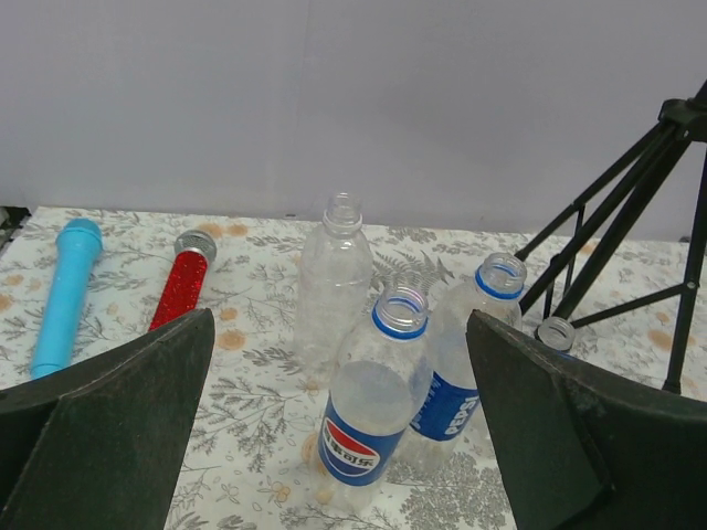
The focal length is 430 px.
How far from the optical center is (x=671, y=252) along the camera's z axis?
0.764m

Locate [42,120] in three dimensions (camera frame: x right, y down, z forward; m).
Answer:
(-0.380, -0.186, 0.537)

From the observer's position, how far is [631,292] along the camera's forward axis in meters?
0.659

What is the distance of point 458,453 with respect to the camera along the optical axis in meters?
0.420

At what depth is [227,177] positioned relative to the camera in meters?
0.620

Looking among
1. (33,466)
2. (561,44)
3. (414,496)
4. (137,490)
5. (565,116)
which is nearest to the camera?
(33,466)

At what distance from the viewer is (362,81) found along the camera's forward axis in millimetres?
556

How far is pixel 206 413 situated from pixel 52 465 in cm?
37.0

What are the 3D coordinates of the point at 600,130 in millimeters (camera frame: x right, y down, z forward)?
(386, -209, 648)

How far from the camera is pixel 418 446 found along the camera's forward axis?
37.1 centimetres

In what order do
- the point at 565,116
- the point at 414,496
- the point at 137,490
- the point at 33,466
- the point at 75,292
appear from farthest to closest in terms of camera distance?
the point at 565,116, the point at 75,292, the point at 414,496, the point at 137,490, the point at 33,466

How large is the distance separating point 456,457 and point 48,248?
1.785ft

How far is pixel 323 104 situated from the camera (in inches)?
22.42

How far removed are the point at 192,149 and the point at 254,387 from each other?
338mm

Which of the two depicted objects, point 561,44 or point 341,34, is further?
point 561,44

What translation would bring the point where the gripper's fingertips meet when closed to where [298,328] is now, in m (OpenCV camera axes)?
(-0.043, 0.040, 0.273)

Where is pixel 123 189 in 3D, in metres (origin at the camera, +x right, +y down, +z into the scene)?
(-0.315, -0.113, 0.611)

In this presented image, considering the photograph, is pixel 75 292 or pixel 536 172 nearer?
pixel 75 292

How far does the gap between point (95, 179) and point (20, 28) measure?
0.617 ft

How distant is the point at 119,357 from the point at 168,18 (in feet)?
1.676

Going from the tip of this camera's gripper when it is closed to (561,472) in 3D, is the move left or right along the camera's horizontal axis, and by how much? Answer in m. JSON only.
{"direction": "right", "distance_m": 0.045}

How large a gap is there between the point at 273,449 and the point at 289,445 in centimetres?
1.6

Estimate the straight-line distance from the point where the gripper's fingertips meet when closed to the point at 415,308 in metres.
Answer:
0.092

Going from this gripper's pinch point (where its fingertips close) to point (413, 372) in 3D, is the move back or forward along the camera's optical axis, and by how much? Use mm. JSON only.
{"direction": "forward", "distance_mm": 99}

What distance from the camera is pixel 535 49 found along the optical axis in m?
0.557

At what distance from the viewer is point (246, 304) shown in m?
0.526
